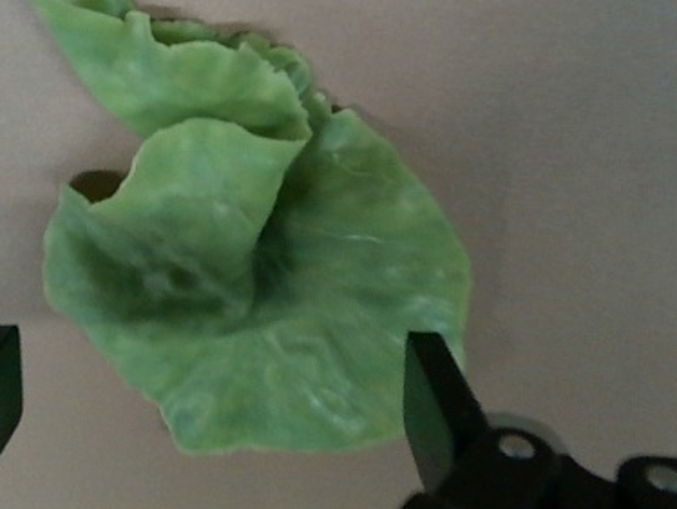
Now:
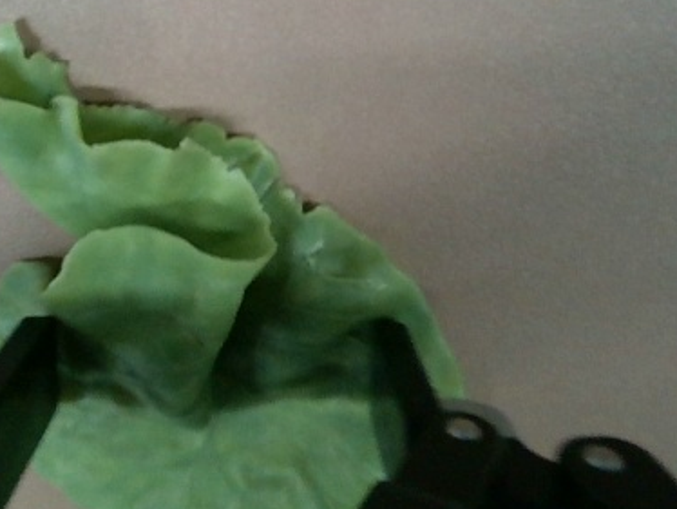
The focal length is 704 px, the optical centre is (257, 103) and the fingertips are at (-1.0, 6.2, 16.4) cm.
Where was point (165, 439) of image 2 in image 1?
[215, 310]
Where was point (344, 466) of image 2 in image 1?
[366, 333]
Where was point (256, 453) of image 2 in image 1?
[290, 322]
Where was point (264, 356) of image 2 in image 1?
[296, 236]
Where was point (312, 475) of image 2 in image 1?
[338, 342]
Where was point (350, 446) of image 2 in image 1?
[371, 315]
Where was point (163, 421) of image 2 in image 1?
[214, 293]
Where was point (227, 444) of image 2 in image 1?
[266, 313]
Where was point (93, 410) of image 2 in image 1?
[152, 290]
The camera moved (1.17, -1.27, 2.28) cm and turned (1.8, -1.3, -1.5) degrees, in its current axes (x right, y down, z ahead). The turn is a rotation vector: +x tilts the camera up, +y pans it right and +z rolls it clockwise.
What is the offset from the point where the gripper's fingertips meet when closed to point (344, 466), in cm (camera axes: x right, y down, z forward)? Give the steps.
Match in image 1: (366, 333)
Lens distortion: small
Without the rotation = (366, 333) rotated by (-1.8, 1.3, 1.5) degrees = (377, 362)
Disparity in y = 362 − 466 = -104 px
Pixels from centre = 362 − 103 = 259 px
Depth = (focal length × move down − pixels from centre × move ahead) ÷ disparity = (704 × (-1.27) − 259 × 2.28) ÷ (-104) = (-894.08 − 590.52) ÷ (-104) = -1484.6 ÷ (-104) = 14.3 cm
Right of the camera = (x − centre x) × depth ÷ focal length = (344 − 257) × 14.3 ÷ 704 = 1.8 cm
Down from the camera = (y − centre y) × depth ÷ focal length = (466 − 103) × 14.3 ÷ 704 = 7.4 cm
From the fingertips = (right, down, depth) − fingertips = (1.8, 7.4, 14.3) − (-1.0, 6.2, 16.4) = (2.8, 1.2, -2.1) cm
If I closed now, would that point be between the fingertips? maybe
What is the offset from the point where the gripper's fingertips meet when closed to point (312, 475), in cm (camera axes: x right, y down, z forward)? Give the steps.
Match in image 1: (338, 342)
Lens distortion: small
Without the rotation = (338, 342) rotated by (-1.8, 1.3, 1.5) degrees = (349, 370)
Disparity in y = 370 − 475 = -105 px
Pixels from centre = 370 − 103 = 267 px
Depth = (focal length × move down − pixels from centre × move ahead) ÷ disparity = (704 × (-1.27) − 267 × 2.28) ÷ (-105) = (-894.08 − 608.76) ÷ (-105) = -1502.84 ÷ (-105) = 14.3 cm
Right of the camera = (x − centre x) × depth ÷ focal length = (312 − 257) × 14.3 ÷ 704 = 1.1 cm
Down from the camera = (y − centre y) × depth ÷ focal length = (475 − 103) × 14.3 ÷ 704 = 7.6 cm
From the fingertips = (right, down, depth) − fingertips = (1.1, 7.6, 14.3) − (-1.0, 6.2, 16.4) = (2.1, 1.4, -2.1) cm
If I closed now, would that point be between the fingertips? maybe
